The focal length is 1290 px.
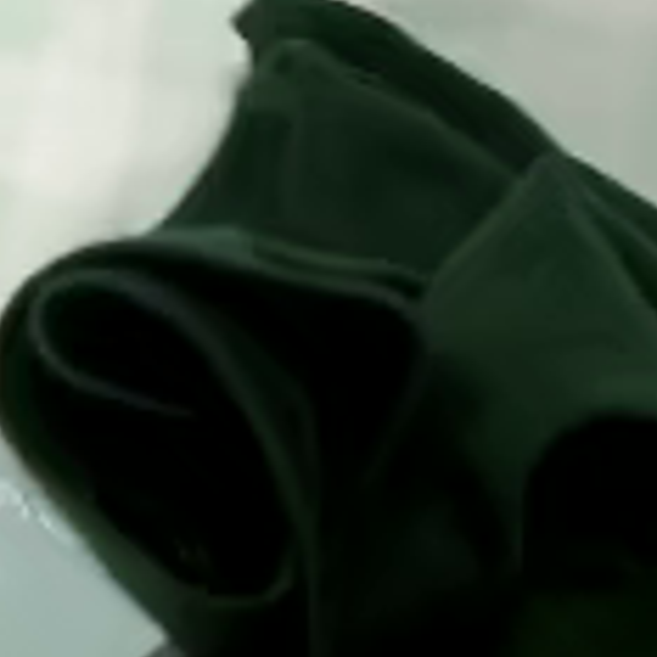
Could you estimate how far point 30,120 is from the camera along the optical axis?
42.0 centimetres

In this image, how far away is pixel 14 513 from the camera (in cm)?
41.7

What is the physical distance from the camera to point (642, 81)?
0.321 meters

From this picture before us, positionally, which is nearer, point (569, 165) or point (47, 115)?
point (569, 165)

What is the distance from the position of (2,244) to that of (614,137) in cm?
20.5

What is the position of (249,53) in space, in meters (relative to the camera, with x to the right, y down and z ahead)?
(-0.023, -0.080, 0.375)

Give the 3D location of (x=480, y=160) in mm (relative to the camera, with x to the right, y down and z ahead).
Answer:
(39, -43, 334)

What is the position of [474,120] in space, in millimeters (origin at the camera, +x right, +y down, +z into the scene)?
(38, -54, 340)

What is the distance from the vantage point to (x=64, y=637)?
40.4cm

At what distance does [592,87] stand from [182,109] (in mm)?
126

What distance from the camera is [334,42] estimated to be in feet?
1.184

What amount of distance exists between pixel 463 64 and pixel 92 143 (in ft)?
0.416

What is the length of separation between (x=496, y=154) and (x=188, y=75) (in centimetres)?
10.6

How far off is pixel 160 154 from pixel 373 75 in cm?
7.6

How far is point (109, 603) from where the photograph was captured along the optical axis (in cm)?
39.6

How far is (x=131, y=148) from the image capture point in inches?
15.70

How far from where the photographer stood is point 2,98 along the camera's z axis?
0.426 metres

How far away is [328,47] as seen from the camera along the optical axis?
361 mm

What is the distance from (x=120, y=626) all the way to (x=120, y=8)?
0.633ft
